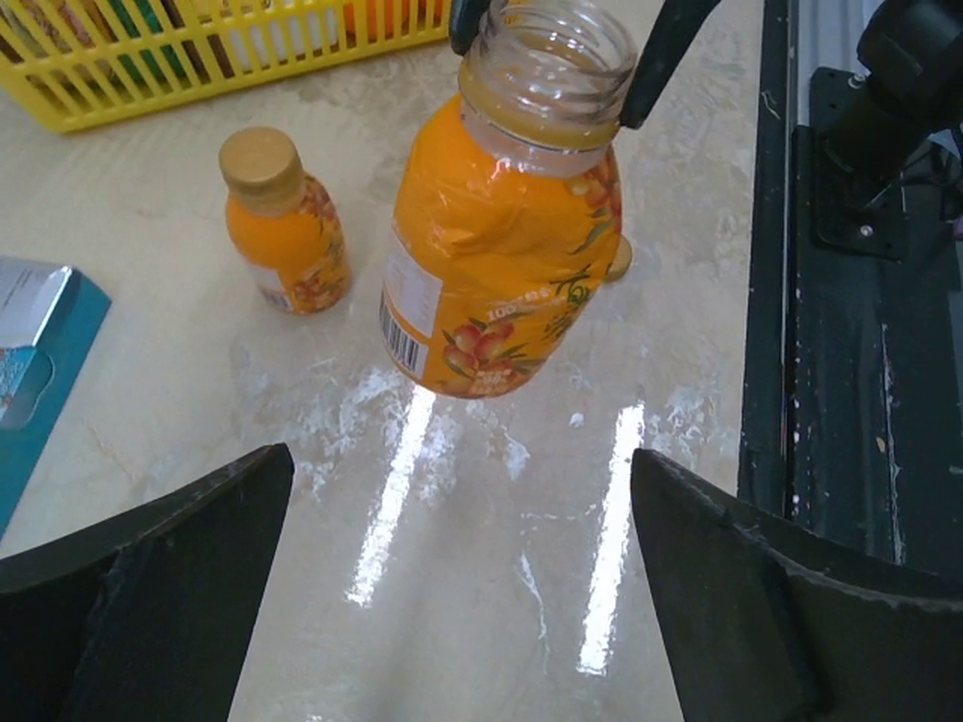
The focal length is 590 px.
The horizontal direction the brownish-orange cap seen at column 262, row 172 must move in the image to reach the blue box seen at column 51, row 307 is left.
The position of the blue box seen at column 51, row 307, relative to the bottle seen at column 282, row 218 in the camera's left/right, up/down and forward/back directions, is 14.5cm to the left, 4.6cm down and 2.2cm forward.
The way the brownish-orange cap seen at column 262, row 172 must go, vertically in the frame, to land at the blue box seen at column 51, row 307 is down.
